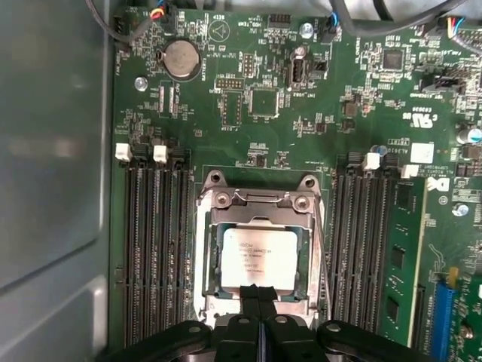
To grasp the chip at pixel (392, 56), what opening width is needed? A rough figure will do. 0.01 metres
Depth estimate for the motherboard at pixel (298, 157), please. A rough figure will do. 0.18 metres
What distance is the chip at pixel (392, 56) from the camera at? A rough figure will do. 0.18 metres
